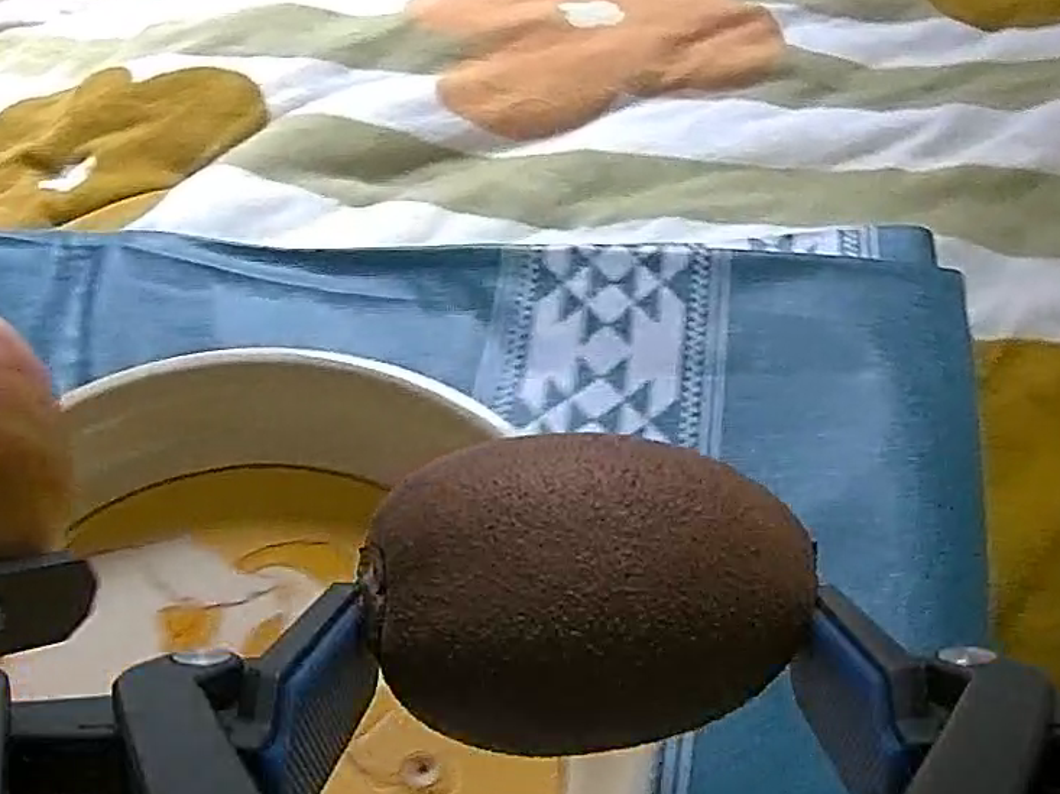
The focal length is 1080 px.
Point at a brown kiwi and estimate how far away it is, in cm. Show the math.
Pixel: (564, 593)
Opposite edges: (369, 611), (815, 570)
Apparent size = √((815 - 369)² + (611 - 570)²) = 448 px
Physical size ≈ 5.6 cm
Distance = focal length × physical size / apparent size = 1080 × 5.6 / 448 = 13.5 cm
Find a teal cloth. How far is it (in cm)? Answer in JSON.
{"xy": [814, 365], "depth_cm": 30.1}
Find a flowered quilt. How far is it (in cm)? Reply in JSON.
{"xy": [412, 18], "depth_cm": 80.2}
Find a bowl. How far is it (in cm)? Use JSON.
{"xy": [236, 475], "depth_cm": 28.0}
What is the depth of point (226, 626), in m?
0.25
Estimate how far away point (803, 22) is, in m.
0.78
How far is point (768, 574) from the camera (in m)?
0.13
